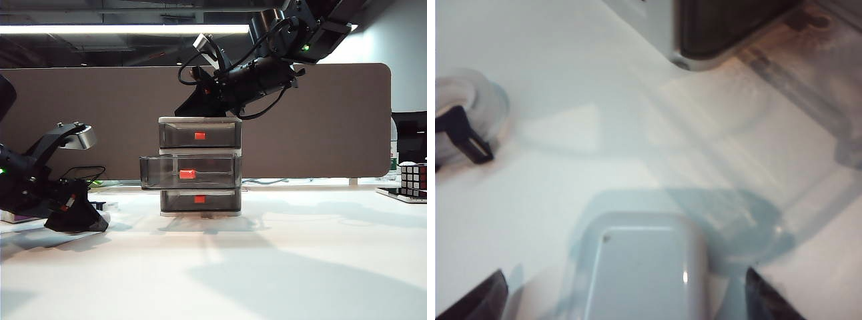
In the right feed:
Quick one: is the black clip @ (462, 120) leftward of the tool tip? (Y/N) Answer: Y
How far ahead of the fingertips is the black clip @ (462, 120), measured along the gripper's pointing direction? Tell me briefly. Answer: Around 5.3 cm forward.
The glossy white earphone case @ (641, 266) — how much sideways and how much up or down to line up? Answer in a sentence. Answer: Slide 0.5 cm to the right and 0.7 cm up.
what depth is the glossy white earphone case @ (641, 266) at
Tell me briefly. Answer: Around 9.1 cm.
